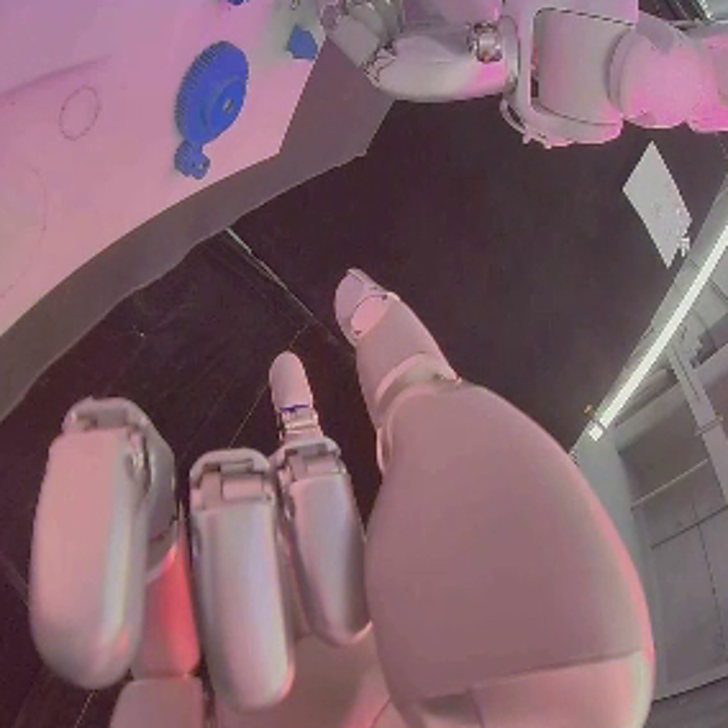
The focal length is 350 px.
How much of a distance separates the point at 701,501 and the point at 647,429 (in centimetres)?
69.4

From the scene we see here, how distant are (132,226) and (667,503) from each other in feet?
11.617

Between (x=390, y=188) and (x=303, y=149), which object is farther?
(x=390, y=188)

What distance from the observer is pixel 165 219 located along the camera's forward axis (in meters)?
0.265

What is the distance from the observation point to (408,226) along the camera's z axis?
0.969 metres

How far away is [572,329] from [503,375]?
0.278m

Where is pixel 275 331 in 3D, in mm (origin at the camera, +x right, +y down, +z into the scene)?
(-228, -68, 885)

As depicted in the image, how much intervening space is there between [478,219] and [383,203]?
279 millimetres

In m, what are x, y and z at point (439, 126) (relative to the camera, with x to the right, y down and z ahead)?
(0.204, -0.547, 0.899)

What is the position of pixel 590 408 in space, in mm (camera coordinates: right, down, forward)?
(816, 113, 1075)

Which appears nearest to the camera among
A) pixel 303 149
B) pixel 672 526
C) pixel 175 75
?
pixel 175 75

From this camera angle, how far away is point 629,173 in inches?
35.63

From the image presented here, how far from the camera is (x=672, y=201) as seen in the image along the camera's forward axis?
908mm

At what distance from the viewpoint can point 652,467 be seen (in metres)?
2.260

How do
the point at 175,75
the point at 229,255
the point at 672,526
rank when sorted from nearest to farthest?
the point at 175,75
the point at 229,255
the point at 672,526

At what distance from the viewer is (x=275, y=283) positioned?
0.906 meters

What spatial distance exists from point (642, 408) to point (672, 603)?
1.367 meters

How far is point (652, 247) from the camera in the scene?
3.101ft

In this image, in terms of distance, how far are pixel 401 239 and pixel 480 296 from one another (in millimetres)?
274

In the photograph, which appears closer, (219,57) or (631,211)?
(219,57)

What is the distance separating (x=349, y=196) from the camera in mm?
948

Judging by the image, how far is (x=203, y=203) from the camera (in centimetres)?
31.2
